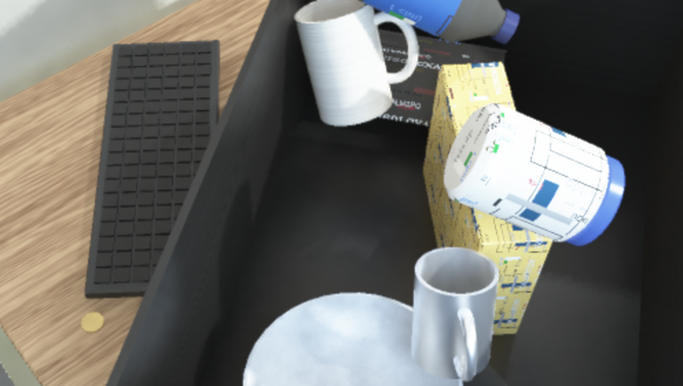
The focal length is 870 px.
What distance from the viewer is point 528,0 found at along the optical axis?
3.204 ft

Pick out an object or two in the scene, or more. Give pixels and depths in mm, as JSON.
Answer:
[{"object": "keyboard", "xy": [149, 157], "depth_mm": 948}, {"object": "mug", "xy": [454, 312], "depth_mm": 677}]

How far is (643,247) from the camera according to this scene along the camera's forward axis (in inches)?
35.71

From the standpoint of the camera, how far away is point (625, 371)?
2.693 feet

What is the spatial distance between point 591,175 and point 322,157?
14.06 inches

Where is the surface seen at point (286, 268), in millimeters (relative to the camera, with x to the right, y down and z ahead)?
(-56, 76, 880)

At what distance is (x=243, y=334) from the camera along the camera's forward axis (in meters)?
0.831

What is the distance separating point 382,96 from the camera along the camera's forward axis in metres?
0.897

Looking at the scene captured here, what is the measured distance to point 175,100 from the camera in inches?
39.41

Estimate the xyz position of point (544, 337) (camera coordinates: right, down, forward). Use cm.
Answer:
(19.3, 13.8, 84.1)

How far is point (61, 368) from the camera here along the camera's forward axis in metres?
0.805

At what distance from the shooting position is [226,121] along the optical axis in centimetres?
70.8

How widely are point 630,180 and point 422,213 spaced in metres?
0.229
